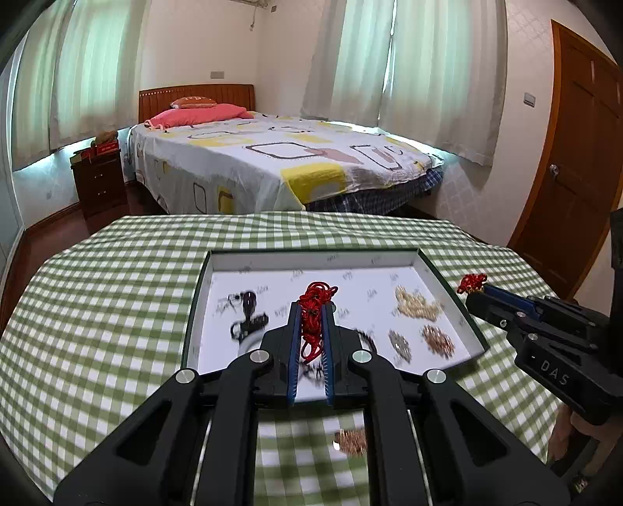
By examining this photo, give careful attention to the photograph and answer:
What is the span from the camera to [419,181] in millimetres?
1241

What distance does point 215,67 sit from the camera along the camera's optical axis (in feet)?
6.133

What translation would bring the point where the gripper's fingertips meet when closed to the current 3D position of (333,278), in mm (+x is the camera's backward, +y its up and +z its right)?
(-214, -5, 31)

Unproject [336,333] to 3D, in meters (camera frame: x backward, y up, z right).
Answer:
(-0.090, -0.032, 0.010)

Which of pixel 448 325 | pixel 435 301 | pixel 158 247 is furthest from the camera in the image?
pixel 158 247

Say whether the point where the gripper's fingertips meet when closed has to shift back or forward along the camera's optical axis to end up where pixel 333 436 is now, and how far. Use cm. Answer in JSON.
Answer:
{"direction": "forward", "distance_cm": 3.6}

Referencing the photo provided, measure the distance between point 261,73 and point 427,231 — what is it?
2752mm

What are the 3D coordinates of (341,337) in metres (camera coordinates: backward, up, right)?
(-0.087, -0.033, 0.011)

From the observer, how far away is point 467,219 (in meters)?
1.510

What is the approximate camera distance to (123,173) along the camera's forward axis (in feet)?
5.396

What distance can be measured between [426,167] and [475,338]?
1.319 meters

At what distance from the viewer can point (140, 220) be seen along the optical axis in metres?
0.469

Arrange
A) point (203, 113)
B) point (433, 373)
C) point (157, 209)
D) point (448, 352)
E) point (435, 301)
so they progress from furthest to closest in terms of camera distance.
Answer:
1. point (203, 113)
2. point (157, 209)
3. point (435, 301)
4. point (448, 352)
5. point (433, 373)

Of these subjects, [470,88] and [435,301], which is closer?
[435,301]

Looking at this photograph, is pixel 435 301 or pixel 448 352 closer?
pixel 448 352

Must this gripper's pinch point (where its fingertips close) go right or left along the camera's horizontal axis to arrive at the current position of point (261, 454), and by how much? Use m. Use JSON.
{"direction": "left", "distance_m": 0.042}

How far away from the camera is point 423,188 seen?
134.2cm

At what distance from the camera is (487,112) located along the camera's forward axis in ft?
3.407

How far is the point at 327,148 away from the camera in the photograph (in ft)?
2.791

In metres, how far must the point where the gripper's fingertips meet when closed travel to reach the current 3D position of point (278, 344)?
0.048

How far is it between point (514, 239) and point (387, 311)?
1.693 metres

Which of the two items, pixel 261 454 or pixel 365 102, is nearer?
pixel 261 454

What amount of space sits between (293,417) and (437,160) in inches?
67.14

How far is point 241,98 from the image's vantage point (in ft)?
7.469

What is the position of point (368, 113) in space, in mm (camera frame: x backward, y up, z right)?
(-1601, 1067, 436)

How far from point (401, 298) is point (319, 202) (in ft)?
1.223

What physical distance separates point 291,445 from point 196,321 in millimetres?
159
